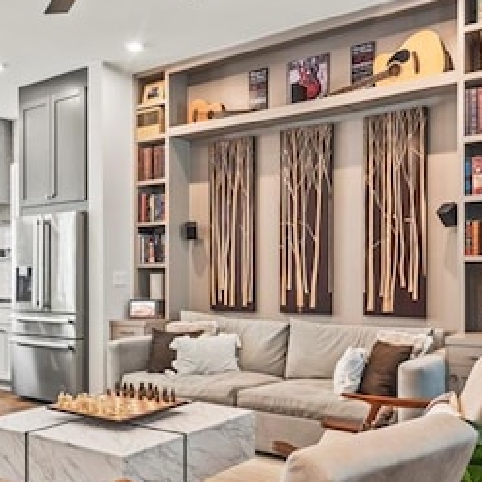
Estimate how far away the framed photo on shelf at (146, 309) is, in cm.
573.0
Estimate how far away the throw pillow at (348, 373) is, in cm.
401.6
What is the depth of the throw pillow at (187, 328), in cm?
504.3
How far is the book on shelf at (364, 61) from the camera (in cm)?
477.7
